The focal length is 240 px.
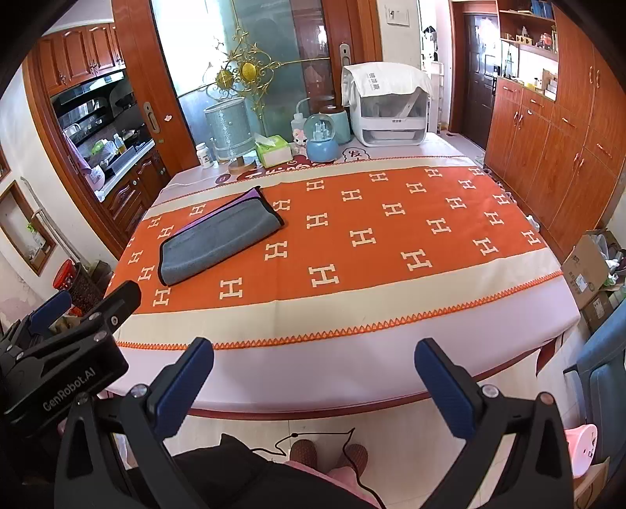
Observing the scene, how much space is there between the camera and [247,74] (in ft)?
2.096

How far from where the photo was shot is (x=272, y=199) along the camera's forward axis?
0.595 m

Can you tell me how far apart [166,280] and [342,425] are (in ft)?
2.896

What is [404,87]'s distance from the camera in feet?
1.773

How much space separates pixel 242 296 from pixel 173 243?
0.277 metres

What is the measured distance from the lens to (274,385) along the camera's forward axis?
31.3 cm

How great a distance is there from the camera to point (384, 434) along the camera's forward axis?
2.631 ft

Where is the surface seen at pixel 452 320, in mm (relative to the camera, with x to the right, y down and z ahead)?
(221, 82, 333)

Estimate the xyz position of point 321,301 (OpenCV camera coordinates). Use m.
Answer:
(0.011, 0.053, 0.391)

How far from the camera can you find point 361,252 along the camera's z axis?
0.444 metres

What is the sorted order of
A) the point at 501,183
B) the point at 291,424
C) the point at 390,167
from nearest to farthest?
1. the point at 390,167
2. the point at 291,424
3. the point at 501,183

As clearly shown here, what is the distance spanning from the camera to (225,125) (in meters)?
0.597

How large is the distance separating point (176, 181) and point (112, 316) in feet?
3.097

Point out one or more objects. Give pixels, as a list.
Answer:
- cardboard box (591, 270)

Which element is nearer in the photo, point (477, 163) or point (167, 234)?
point (167, 234)

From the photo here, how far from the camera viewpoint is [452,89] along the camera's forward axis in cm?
216.8

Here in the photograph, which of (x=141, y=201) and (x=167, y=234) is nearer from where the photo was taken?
(x=167, y=234)

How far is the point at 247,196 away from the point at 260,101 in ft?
1.540
